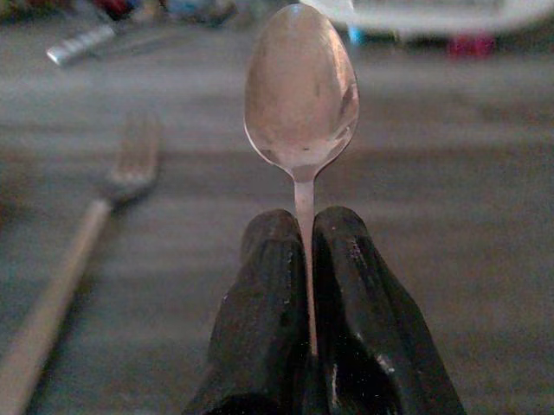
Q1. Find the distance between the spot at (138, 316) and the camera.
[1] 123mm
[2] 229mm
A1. [1] 123mm

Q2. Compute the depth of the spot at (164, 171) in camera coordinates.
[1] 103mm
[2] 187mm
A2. [2] 187mm

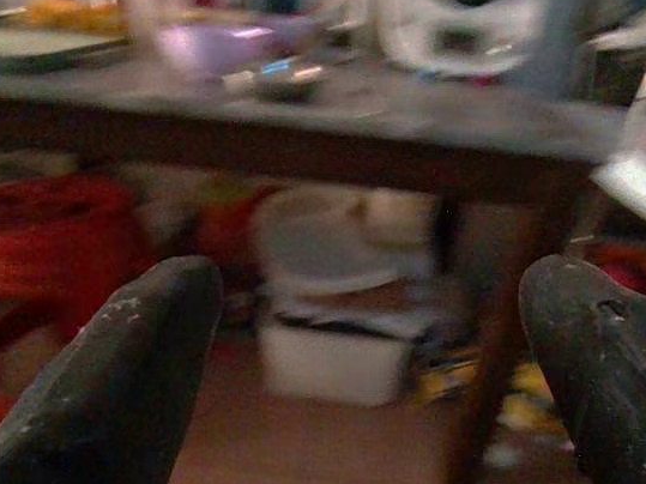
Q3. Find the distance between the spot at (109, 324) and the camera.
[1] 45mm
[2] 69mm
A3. [2] 69mm

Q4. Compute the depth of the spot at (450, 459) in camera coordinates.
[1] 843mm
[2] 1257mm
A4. [1] 843mm

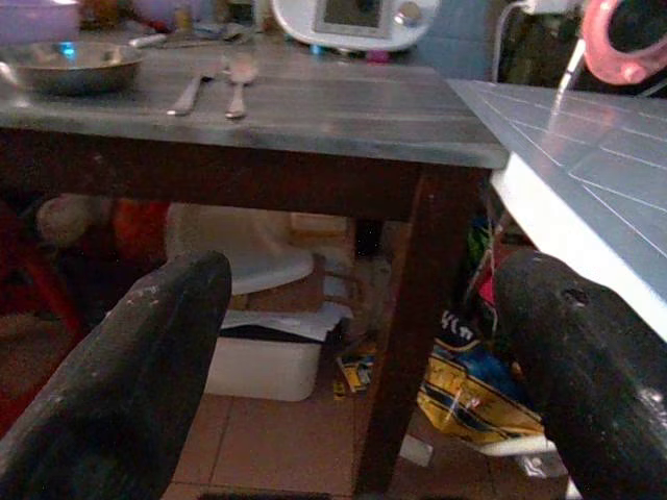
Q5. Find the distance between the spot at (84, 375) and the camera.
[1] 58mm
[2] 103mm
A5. [1] 58mm

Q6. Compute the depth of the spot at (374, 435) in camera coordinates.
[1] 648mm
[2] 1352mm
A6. [1] 648mm

